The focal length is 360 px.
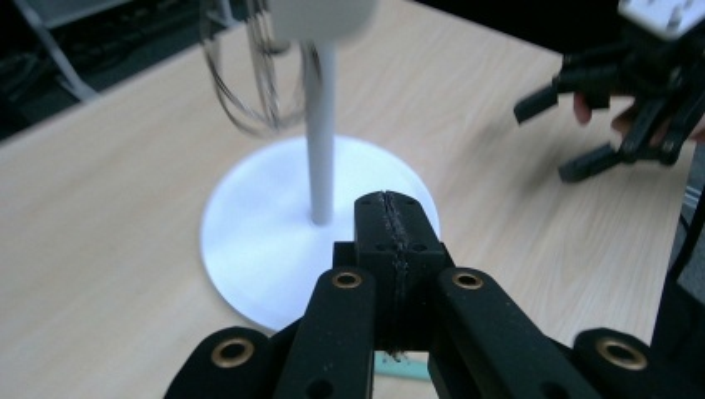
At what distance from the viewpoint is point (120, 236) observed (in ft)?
1.041

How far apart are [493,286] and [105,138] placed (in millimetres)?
445

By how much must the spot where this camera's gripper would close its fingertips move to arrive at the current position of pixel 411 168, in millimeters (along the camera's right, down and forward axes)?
(52, -40, 265)

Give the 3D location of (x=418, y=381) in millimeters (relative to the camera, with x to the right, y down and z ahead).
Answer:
(46, 129, 255)

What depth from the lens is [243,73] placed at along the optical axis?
0.470 meters

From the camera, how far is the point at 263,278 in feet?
0.942

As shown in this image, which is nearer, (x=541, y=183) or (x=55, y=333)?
(x=55, y=333)

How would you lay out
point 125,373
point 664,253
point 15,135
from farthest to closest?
point 15,135
point 664,253
point 125,373

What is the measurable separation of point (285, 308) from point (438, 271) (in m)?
0.217

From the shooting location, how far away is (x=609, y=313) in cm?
29.1

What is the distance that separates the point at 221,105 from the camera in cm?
41.8

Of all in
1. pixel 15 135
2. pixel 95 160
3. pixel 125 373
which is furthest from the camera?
pixel 15 135

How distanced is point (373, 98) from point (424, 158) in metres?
0.113

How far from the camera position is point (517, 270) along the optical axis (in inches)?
12.25

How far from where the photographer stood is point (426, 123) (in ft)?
1.389

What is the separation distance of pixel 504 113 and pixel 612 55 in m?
0.141

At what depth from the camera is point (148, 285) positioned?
0.291 meters

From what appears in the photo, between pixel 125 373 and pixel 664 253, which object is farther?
pixel 664 253

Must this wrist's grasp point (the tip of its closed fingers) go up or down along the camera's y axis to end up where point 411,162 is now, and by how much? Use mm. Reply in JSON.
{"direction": "up", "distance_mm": 48}

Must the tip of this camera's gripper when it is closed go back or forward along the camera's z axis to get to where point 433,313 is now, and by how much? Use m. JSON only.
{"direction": "back", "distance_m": 0.034}

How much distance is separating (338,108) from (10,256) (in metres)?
0.339

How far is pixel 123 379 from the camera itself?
249mm

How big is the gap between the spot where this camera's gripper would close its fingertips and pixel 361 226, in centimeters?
2.5

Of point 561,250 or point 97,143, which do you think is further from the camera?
point 97,143

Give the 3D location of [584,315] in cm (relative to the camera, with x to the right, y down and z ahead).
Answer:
(18.7, 9.3, 28.9)

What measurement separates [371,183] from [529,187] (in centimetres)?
16.4

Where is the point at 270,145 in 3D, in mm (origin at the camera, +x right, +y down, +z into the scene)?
(-90, -59, 392)
